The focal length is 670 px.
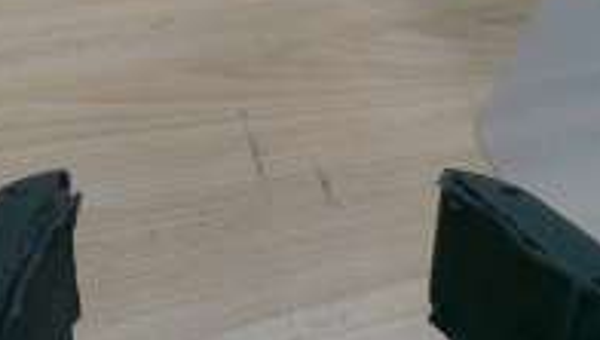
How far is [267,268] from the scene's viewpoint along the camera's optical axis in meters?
0.219

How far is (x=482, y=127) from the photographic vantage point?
259 millimetres

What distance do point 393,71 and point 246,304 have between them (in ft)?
0.386

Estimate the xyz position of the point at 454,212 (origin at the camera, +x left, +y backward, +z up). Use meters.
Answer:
(-0.022, -0.102, -0.006)

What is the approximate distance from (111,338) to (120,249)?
0.031 meters

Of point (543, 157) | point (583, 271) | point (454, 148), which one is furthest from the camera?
point (454, 148)

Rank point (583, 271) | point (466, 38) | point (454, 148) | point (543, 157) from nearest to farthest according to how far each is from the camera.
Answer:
point (583, 271)
point (543, 157)
point (454, 148)
point (466, 38)

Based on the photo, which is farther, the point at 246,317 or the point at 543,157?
the point at 543,157

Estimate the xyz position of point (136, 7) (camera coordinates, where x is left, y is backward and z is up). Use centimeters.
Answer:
(7.1, -28.0, 7.0)

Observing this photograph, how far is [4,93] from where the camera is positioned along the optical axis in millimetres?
245

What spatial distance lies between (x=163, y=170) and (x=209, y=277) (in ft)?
0.147

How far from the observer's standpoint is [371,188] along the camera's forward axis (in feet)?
0.795

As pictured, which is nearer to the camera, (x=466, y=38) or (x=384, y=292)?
(x=384, y=292)

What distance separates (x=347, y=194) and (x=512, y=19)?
11.9 cm

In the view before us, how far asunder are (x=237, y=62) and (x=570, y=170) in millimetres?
125

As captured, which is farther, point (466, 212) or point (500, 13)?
point (500, 13)

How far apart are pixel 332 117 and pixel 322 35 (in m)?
0.044

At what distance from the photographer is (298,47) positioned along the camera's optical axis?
0.277 meters

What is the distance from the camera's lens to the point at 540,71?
0.732 ft

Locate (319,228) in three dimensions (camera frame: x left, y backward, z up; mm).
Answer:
(-6, -230, -20)

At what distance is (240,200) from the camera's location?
9.12 inches

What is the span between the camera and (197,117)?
25.0 centimetres

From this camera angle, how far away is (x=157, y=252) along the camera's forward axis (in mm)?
216
